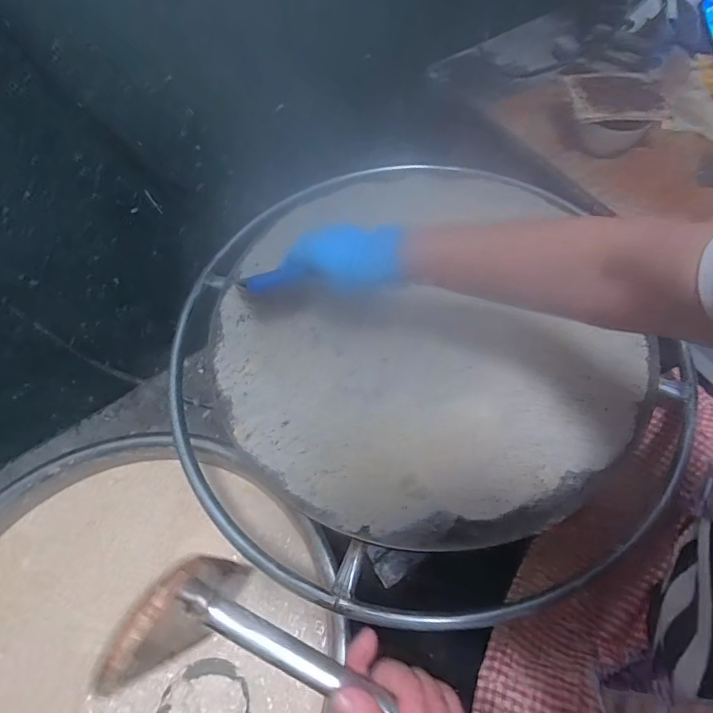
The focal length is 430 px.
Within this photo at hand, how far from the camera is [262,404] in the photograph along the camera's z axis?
509 millimetres

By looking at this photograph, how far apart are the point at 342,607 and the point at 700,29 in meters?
1.087

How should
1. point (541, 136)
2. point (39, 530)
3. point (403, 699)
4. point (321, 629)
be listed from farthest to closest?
point (541, 136), point (39, 530), point (321, 629), point (403, 699)

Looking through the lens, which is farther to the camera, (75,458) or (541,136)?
(541,136)

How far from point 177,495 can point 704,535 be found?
65.9 centimetres

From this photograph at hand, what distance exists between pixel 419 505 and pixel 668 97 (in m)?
0.769

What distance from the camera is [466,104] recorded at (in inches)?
31.00

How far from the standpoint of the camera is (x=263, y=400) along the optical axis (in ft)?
1.673

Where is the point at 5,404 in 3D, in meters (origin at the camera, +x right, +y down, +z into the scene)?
(-0.686, 0.099, 0.911)

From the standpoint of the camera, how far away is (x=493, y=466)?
0.471 m

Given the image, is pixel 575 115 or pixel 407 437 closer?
pixel 407 437

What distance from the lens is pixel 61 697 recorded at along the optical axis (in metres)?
0.571

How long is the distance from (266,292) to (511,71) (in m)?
0.701

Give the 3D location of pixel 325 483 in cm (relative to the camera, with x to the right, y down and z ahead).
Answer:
(-3.1, 13.8, 46.4)

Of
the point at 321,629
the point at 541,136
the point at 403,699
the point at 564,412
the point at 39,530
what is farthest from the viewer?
the point at 541,136

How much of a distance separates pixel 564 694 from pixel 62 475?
2.307 ft

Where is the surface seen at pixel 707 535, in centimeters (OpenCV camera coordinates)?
(23.6, 12.1, 26.5)

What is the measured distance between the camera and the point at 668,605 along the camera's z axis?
1.015 ft

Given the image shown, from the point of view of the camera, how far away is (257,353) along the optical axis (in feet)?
1.712

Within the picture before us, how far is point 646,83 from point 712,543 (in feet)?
2.530

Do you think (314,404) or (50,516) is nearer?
(314,404)

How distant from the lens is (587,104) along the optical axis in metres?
0.664

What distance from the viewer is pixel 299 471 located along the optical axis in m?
0.470
